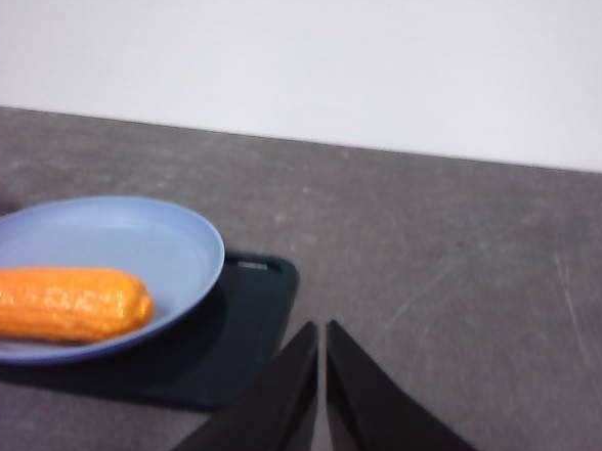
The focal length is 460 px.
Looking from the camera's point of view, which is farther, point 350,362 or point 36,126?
point 36,126

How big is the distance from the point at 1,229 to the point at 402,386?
33.2 cm

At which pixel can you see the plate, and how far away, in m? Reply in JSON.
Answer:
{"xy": [178, 245], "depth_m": 0.402}

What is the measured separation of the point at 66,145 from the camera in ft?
2.104

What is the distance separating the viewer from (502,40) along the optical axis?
0.623 meters

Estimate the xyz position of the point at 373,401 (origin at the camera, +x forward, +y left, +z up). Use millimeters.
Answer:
(80, -12, -30)

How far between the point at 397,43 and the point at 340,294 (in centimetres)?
42.6

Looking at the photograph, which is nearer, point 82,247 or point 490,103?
point 82,247

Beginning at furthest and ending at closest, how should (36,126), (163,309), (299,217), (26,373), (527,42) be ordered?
(36,126) > (527,42) > (299,217) > (163,309) > (26,373)

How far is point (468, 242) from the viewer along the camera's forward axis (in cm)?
46.5

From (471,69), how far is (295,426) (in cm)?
66.4

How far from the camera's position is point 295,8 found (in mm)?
646

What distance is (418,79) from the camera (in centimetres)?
66.2

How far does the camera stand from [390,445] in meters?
0.067

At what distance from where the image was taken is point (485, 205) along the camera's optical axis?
1.812 ft

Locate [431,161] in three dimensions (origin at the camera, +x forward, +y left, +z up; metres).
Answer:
(0.684, -0.196, 0.097)

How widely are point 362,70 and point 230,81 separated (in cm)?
20.0

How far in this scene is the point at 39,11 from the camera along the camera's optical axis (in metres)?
0.703
